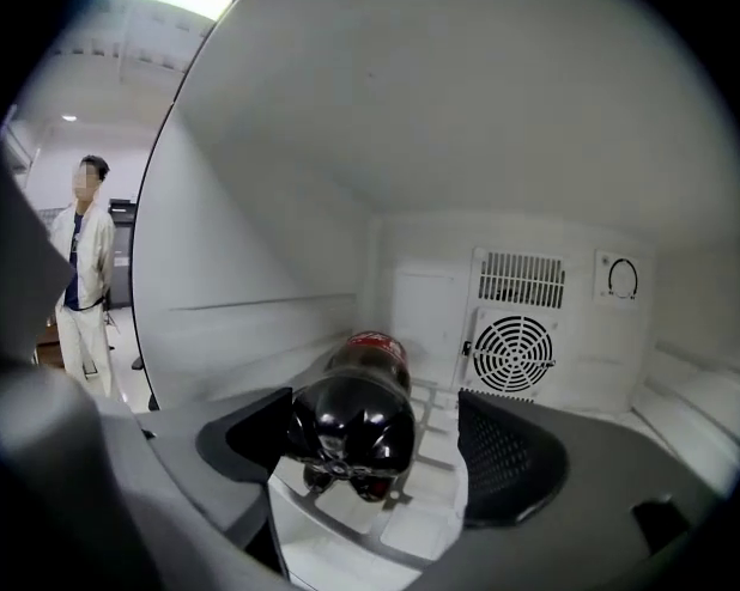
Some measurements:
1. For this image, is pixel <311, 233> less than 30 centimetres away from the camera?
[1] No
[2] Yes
[2]
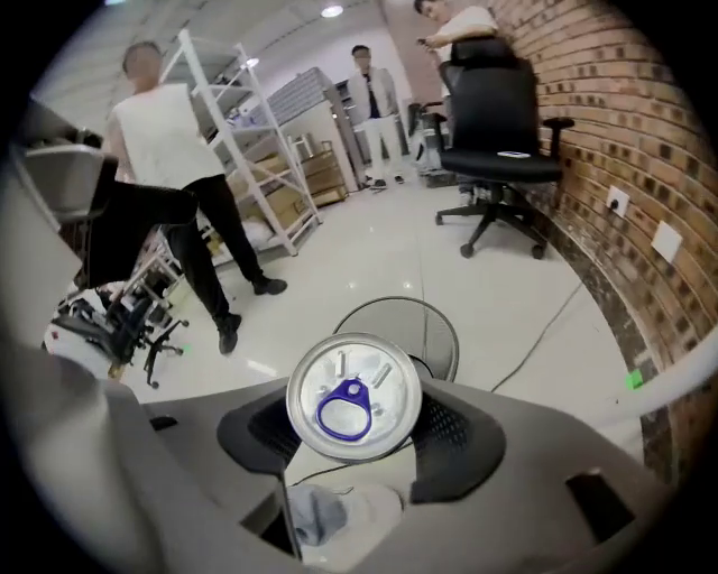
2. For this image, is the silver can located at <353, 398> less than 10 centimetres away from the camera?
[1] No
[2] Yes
[2]
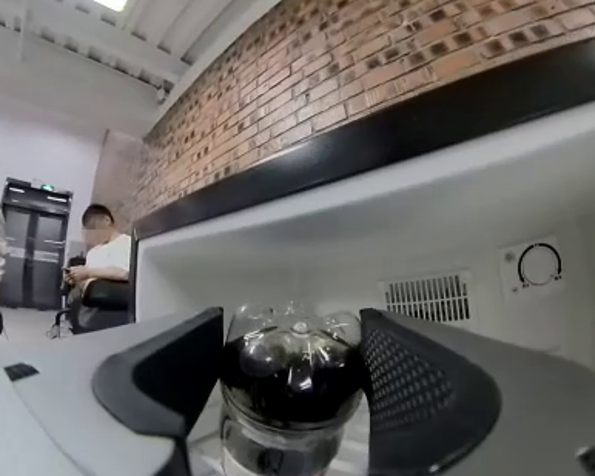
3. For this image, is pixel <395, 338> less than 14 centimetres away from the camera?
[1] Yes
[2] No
[1]
